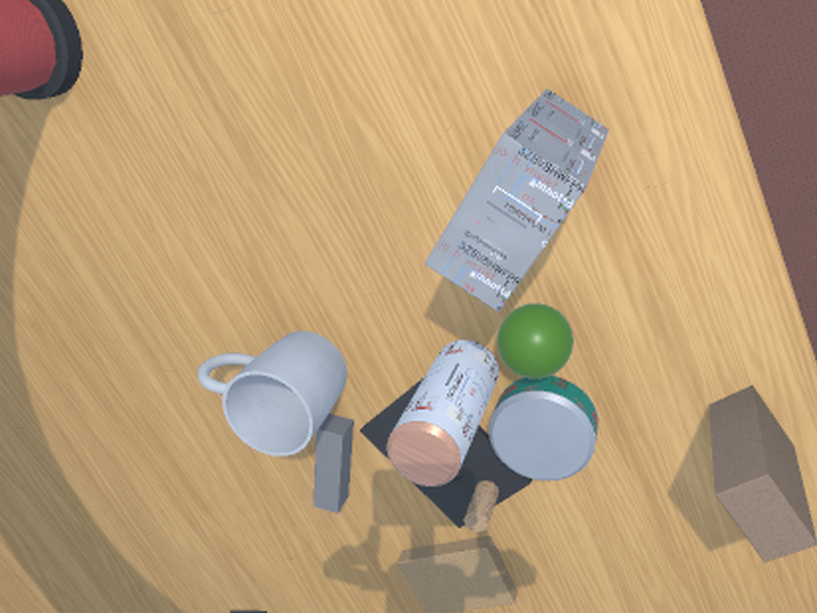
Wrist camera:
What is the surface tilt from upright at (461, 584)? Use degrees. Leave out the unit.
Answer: 90
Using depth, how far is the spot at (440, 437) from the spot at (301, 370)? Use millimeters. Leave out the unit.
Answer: 153
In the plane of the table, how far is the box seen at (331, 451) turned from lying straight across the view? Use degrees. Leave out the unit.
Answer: 84
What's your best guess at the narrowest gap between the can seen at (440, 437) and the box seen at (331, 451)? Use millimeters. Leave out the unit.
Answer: 101
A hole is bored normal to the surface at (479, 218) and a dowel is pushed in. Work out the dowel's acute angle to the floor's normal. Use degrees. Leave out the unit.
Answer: 0
